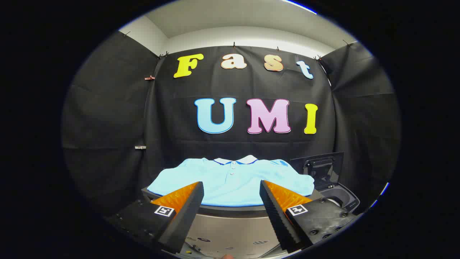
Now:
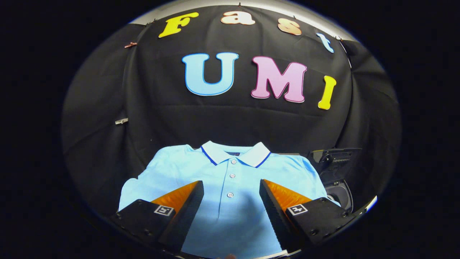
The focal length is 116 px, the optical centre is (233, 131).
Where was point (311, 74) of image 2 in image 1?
[293, 106]
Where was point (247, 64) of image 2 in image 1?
[242, 106]
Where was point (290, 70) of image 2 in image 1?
[276, 106]
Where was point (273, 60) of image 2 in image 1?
[261, 101]
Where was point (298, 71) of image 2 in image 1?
[282, 106]
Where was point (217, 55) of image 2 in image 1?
[221, 100]
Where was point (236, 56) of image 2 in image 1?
[234, 100]
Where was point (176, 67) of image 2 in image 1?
[189, 107]
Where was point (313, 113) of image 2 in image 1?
[301, 139]
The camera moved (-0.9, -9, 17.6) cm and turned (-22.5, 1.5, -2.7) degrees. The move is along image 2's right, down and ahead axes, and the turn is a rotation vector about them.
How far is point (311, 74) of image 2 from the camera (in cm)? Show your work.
In image 1: (293, 106)
Lens distortion: too large to triangulate
Depth ≈ 53.9 cm
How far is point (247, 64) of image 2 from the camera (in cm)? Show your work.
In image 1: (242, 106)
Lens distortion: too large to triangulate
Depth ≈ 54.4 cm
